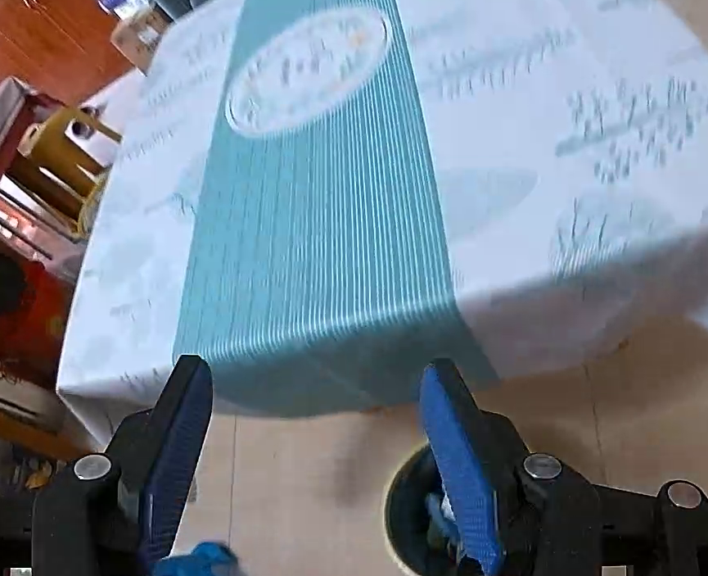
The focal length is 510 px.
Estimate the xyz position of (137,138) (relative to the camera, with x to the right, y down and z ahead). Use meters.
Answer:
(-0.336, -0.231, 0.705)

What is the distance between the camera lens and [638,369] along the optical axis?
960 mm

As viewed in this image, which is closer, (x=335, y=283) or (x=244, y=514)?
(x=335, y=283)

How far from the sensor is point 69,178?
188.1cm

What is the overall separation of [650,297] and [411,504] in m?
0.64

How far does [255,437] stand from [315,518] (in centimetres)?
29.2

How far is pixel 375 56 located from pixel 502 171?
23.9cm

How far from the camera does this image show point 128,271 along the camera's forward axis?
21.71 inches

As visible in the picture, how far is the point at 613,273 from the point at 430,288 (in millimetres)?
136

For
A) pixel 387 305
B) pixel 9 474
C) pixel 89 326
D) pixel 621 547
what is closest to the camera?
pixel 621 547

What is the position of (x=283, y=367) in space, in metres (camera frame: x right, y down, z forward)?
(-0.061, 0.070, 0.435)

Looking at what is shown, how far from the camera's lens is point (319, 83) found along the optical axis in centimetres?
54.7

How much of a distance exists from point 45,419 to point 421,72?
1.85 metres

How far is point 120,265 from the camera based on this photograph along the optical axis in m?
0.56

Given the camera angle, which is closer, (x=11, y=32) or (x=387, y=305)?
(x=387, y=305)

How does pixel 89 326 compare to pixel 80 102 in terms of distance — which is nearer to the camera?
pixel 89 326

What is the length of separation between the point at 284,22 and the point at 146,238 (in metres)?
0.38

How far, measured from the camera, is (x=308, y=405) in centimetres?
52.3

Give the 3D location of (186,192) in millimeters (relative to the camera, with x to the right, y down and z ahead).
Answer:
(-200, -113, 567)

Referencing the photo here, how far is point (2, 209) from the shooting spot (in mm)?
2348

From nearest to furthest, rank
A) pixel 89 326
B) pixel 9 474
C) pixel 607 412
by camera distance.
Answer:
pixel 89 326 → pixel 607 412 → pixel 9 474

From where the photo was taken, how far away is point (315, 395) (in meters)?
0.50

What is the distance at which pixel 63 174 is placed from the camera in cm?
186.7
